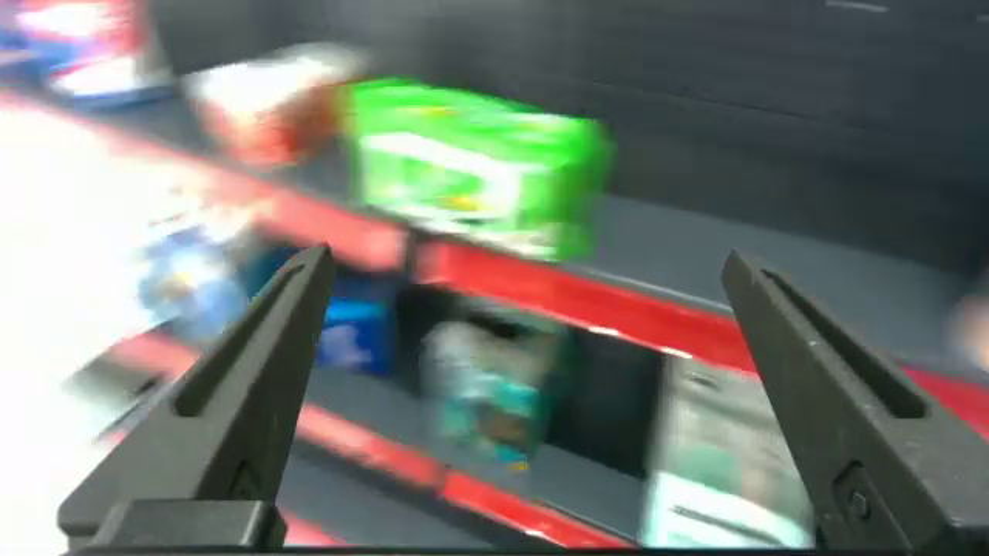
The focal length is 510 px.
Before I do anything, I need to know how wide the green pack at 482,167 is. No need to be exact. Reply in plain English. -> 11 centimetres, roughly.
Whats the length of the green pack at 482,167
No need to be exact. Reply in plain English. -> That's around 20 centimetres.
